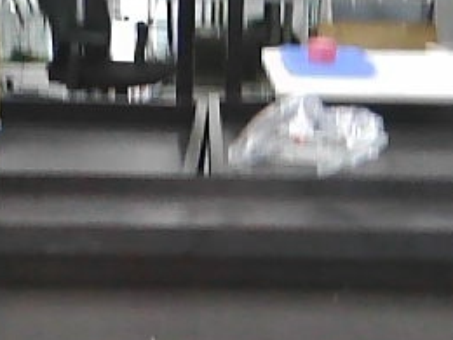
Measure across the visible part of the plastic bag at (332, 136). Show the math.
True size ≈ 27.1 cm
Endpoints: (244, 129), (387, 141)
Size in the image = √((387 − 244)² + (141 − 129)²) = 144 px
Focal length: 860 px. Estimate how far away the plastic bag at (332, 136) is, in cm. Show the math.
Distance from the camera = focal length × true size / size in the image = 860 × 27.1 / 144 = 161.8 cm
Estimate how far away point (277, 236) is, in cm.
92.4
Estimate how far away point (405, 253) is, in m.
0.930
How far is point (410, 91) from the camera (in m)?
2.069
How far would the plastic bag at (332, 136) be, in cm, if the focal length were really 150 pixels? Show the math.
Distance from the camera = focal length × true size / size in the image = 150 × 27.1 / 144 = 28.2 cm
